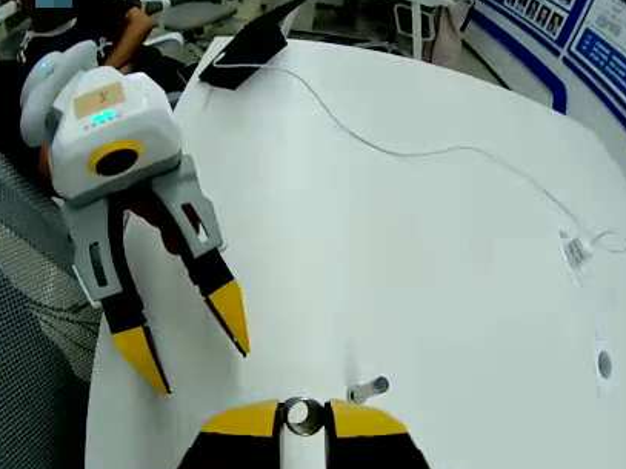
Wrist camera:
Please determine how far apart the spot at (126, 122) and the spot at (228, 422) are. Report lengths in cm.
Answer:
14.0
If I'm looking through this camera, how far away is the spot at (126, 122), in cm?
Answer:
13.5
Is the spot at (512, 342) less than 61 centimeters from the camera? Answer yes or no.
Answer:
Yes
